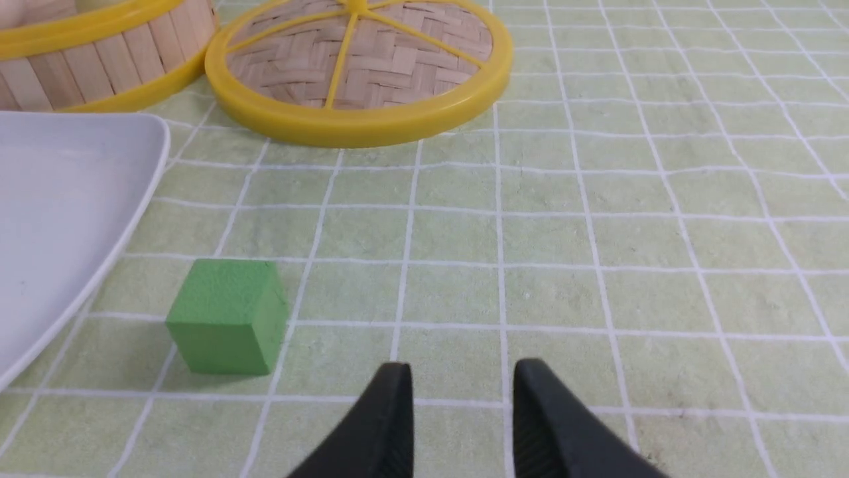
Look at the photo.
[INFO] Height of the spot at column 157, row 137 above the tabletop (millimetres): 24
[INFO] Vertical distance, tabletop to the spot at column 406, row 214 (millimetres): 0
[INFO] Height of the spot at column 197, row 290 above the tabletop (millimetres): 35
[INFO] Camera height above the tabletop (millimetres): 213
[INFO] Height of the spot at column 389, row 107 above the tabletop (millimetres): 16
